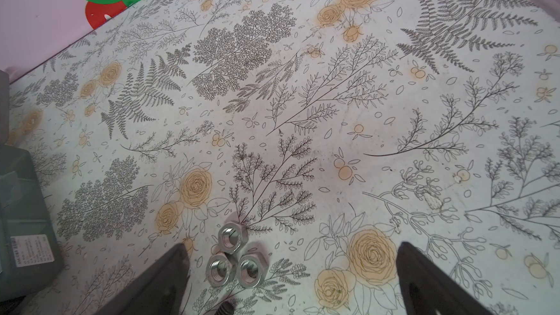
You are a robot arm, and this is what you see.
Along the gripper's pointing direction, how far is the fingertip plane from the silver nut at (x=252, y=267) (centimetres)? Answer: 5.9 centimetres
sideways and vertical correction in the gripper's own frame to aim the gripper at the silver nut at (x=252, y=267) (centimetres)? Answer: 3.6 centimetres left; 9.5 centimetres down
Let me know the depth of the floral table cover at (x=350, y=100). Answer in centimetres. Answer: 22.2 centimetres
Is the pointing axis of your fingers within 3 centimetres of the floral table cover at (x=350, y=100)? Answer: Nope
